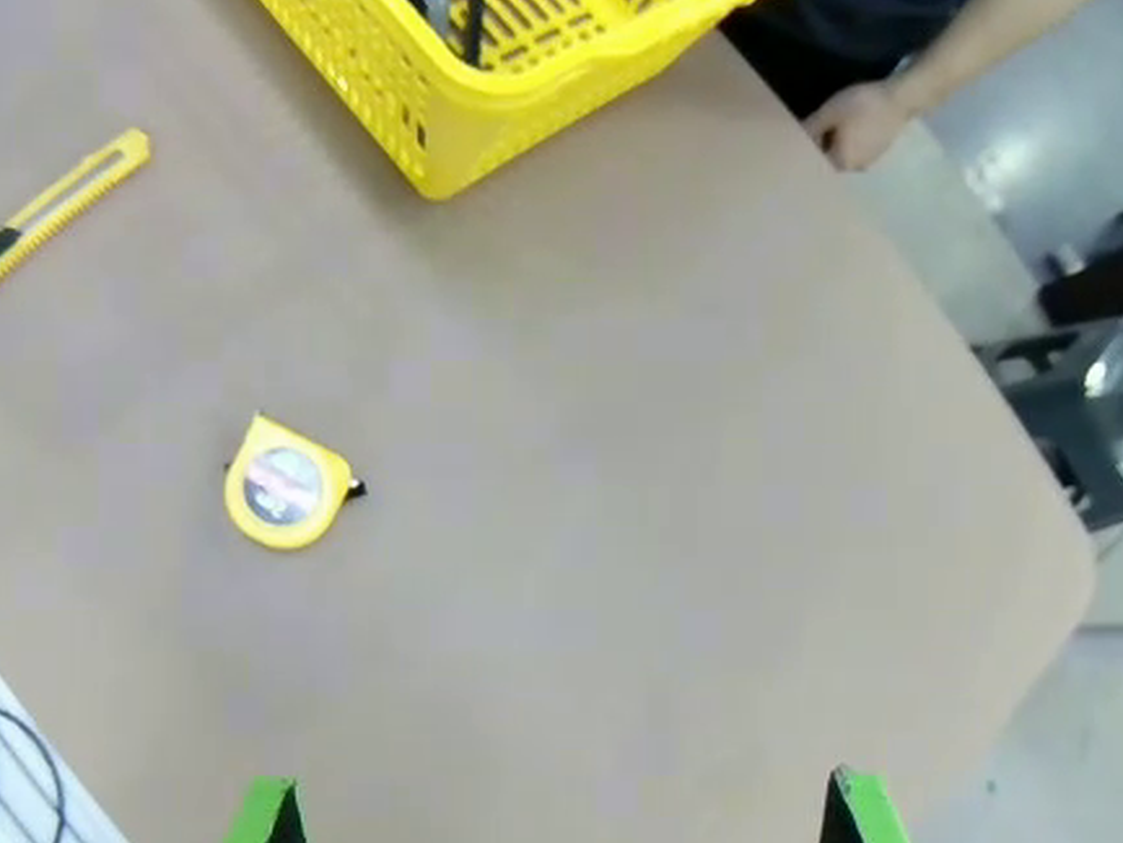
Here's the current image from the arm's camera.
- Considering only horizontal position, should the tape measure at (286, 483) be moved right or left to be centred in the frame?
- right
- is a 10cm opening between the fingers too small for the tape measure? (yes/no)
- no
